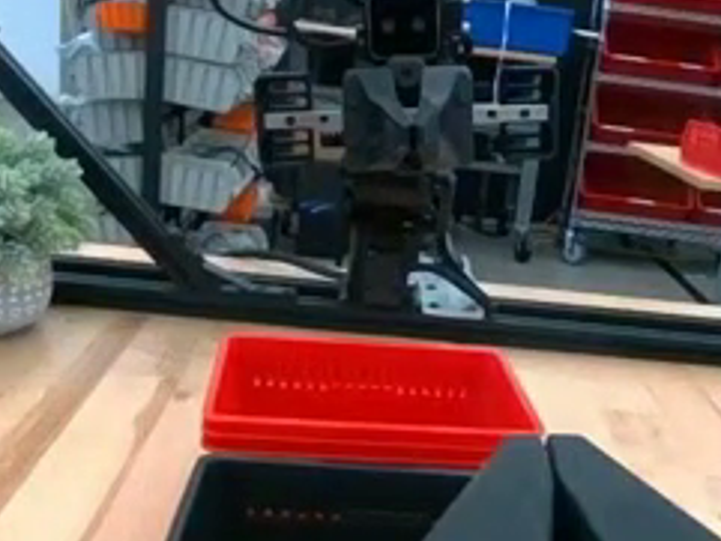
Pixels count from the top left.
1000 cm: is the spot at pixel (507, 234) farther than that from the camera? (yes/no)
No
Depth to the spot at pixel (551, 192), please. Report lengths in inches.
Approx. 180.8 in
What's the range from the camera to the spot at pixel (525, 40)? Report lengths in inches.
Approx. 163.3 in
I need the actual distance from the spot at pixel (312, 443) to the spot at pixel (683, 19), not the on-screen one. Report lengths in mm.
Approx. 4308 mm
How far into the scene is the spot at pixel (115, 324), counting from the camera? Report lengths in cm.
Approx. 72.9 cm
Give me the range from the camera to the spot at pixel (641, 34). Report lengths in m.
Approx. 4.373 m
